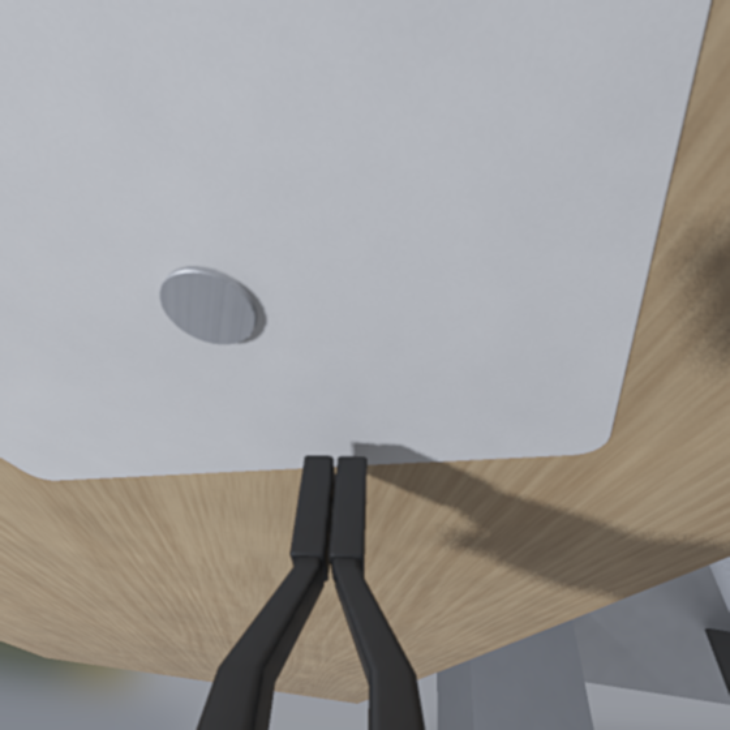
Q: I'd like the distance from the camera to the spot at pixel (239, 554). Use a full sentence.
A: From the viewpoint of this photo, the spot at pixel (239, 554) is 23.1 centimetres away.
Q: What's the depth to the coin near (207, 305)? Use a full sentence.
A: The distance between the camera and the coin near (207, 305) comes out to 9.5 centimetres.
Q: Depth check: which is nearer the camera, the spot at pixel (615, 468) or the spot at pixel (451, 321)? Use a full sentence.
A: Out of the spot at pixel (615, 468) and the spot at pixel (451, 321), closest to the camera is the spot at pixel (451, 321).
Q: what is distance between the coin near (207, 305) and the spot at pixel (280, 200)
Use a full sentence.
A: A string stretched from the coin near (207, 305) to the spot at pixel (280, 200) would measure 3.2 centimetres.
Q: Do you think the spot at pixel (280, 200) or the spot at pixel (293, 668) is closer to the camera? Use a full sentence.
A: Looking at the spot at pixel (280, 200) and the spot at pixel (293, 668), the camera sits closer to the spot at pixel (280, 200).
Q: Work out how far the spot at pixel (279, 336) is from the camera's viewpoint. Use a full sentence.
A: The range from the camera to the spot at pixel (279, 336) is 10.2 centimetres.
